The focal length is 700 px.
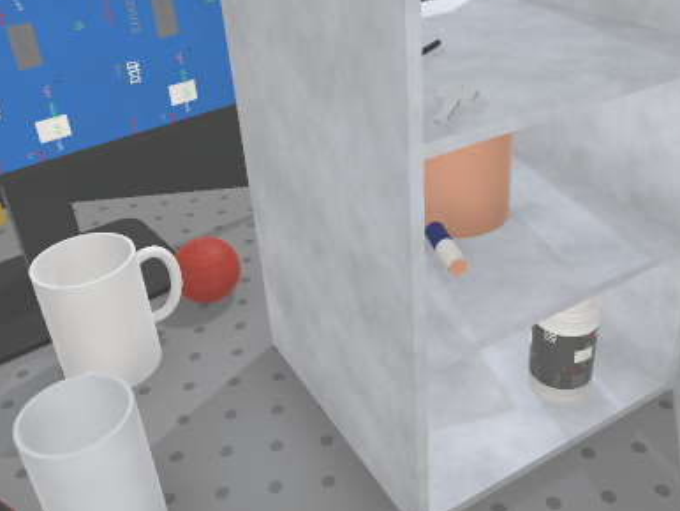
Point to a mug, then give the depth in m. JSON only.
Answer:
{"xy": [104, 307], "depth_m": 0.563}

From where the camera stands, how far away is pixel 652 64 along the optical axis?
39.4cm

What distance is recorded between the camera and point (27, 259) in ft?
2.36

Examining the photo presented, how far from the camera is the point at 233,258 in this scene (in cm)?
68.6

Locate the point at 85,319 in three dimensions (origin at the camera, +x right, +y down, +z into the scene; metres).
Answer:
(-0.199, 0.050, 0.562)

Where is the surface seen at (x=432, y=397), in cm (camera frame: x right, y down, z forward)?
(7.3, 11.1, 56.2)

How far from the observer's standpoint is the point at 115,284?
561mm

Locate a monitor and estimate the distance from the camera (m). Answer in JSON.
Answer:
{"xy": [2, 11], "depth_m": 0.600}

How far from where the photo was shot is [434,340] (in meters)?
0.41

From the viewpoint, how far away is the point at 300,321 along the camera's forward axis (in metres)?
0.55

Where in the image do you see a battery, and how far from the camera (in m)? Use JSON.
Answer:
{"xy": [446, 249], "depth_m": 0.468}

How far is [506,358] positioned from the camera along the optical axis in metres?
0.59

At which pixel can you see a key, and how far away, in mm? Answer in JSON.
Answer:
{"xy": [453, 99], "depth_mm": 362}

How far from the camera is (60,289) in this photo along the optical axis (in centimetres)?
54.6
